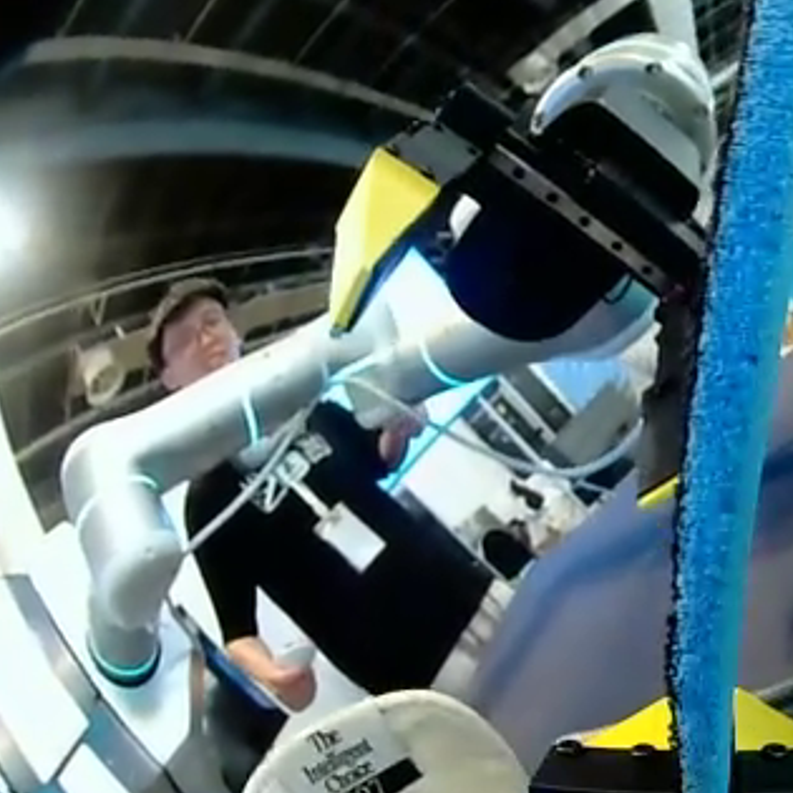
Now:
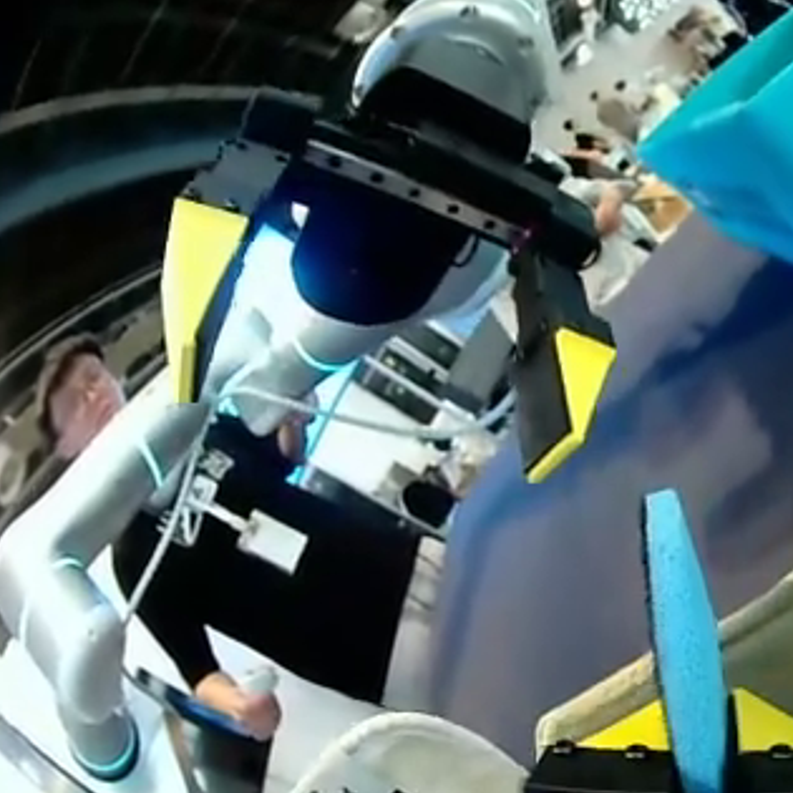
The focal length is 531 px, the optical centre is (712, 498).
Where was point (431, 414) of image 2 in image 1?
[529, 470]
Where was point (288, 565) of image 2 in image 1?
[359, 563]
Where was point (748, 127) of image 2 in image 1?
out of view
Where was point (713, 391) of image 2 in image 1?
out of view
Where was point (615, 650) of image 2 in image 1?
hidden
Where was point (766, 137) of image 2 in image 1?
out of view
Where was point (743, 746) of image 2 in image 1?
on the gripper
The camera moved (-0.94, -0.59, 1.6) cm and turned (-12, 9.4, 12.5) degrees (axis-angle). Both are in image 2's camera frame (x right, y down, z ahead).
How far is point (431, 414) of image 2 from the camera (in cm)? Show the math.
In image 1: (529, 470)
Lens distortion: too large to triangulate
Depth by eye ~ 400.6 cm
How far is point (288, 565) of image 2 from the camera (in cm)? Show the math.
In image 1: (359, 563)
Lens distortion: too large to triangulate
Depth by eye ~ 72.5 cm
